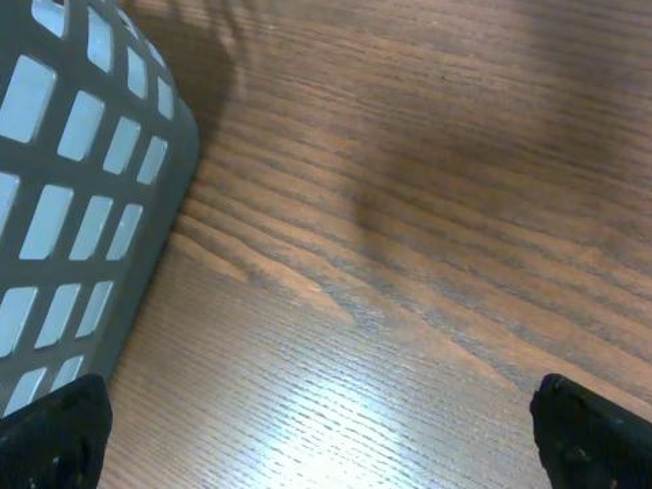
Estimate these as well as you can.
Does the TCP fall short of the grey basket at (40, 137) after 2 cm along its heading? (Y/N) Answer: Y
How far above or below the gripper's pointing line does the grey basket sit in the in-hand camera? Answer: 4.5 cm up
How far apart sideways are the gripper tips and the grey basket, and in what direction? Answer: 7.7 cm left
